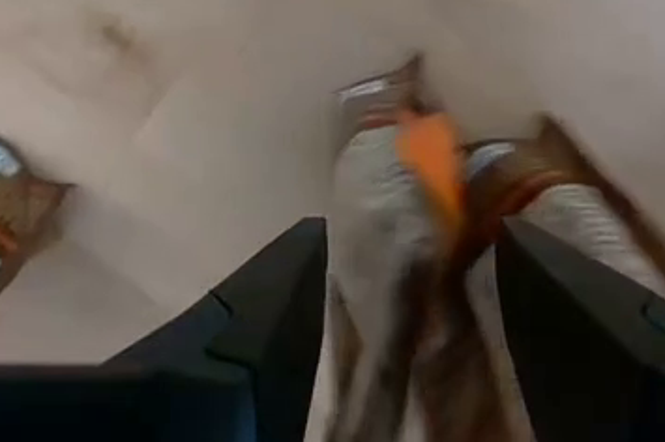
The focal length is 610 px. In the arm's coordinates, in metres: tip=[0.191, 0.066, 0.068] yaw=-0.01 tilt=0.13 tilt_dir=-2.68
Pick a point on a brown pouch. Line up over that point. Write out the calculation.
Brown pouch: pixel (396, 216)
Where the gripper would land: (414, 202)
Offset right in the picture ≈ -0.003 m
Offset up in the picture ≈ -0.002 m
Picture right, in the arm's axes = (cos(yaw), sin(yaw)) = (cos(-0.01), sin(-0.01)) = (1.000, -0.010)
Picture up, in the arm's axes = (-sin(yaw), cos(yaw)) = (0.010, 1.000)
Move = offset right · picture right + offset up · picture up = -0.003 · (1.000, -0.010) + (-0.002) · (0.010, 1.000) = (-0.003, -0.002) m
Goal = tip + move = (0.191, 0.066) + (-0.003, -0.002) = (0.188, 0.064) m
Length of the move = √((-0.003)² + (-0.002)²) = 0.004 m
Lined up to begin with (within 0.02 m)? 0.004 < 0.02, so yes
